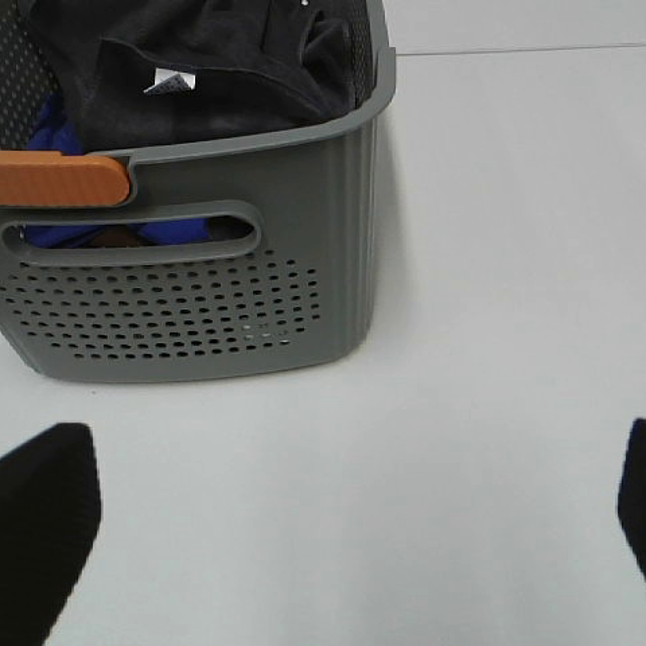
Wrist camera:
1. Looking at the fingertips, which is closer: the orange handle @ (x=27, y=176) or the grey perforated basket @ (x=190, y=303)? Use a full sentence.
Given the orange handle @ (x=27, y=176) and the grey perforated basket @ (x=190, y=303), the closer one to the gripper is the orange handle.
